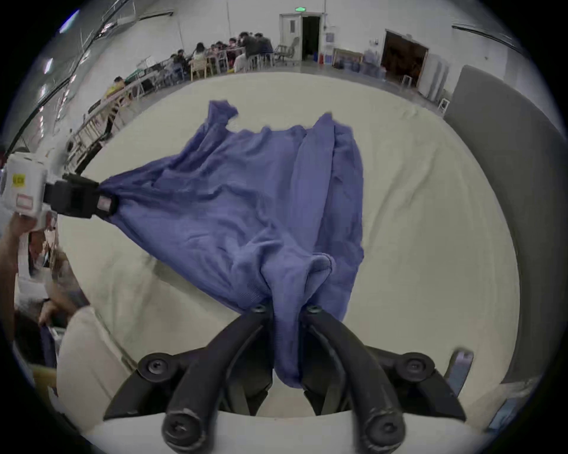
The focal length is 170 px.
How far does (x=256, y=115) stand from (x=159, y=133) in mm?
358

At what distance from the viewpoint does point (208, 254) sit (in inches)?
5.79

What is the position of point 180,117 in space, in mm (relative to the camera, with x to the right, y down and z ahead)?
(-401, -424, 476)

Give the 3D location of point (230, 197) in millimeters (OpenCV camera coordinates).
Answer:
(-65, -36, 196)

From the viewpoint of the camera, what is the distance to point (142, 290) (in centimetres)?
18.4

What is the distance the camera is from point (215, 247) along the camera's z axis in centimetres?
15.1

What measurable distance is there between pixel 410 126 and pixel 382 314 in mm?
657

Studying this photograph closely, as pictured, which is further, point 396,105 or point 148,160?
point 396,105

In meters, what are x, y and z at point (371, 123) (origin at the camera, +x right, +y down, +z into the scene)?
(0.270, -0.322, 0.411)

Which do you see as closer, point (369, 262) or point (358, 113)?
point (369, 262)

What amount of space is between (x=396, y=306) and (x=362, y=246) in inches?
3.86

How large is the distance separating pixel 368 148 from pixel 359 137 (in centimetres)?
4.6

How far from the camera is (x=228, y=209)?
0.181 m

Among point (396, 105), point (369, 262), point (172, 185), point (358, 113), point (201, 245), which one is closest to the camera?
point (201, 245)

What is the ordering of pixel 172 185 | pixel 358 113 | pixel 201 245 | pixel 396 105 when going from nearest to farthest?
pixel 201 245 < pixel 172 185 < pixel 358 113 < pixel 396 105

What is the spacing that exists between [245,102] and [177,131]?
25.9 cm

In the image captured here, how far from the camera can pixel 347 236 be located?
21.2 centimetres

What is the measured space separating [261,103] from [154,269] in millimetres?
566

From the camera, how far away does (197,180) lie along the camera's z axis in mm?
228

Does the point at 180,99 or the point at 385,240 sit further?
the point at 180,99

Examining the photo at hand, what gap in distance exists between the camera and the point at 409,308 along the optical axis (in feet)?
0.558

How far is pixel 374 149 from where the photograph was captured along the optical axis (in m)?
0.334

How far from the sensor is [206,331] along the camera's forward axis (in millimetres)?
166
